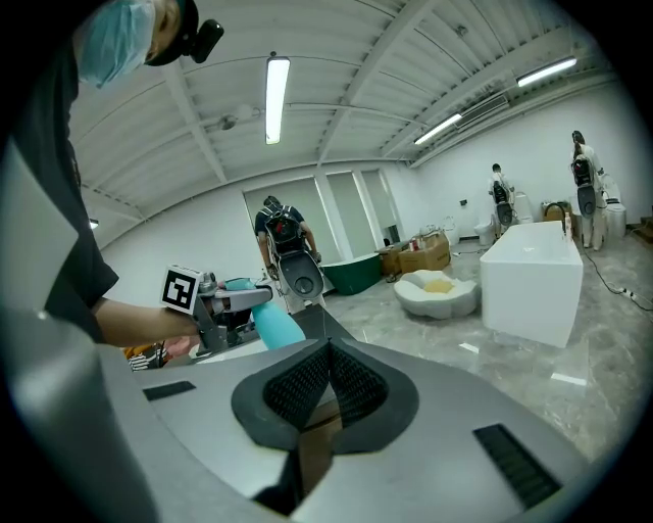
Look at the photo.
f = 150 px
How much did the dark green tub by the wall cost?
The photo doesn't show a price, so I can't tell what the green tub cost.

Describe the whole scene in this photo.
A wide fisheye view shows a bright white room with a sloped ceiling, strip lights and a shiny grey floor, with several tubs and cardboard boxes around it. A person in a face mask is close by on the left, near a gripper and a light blue object, and other people wearing equipment on their backs stand further off. A grey surface with dark gripper parts fills the foreground.

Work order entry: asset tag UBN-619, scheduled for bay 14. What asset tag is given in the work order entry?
The asset tag is UBN-619.

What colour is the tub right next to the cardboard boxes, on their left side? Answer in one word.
Green

At what distance from the camera does the spot at pixel <467, 227> appear? Say it as you would aloud.
Three hundred twenty-eight centimetres.

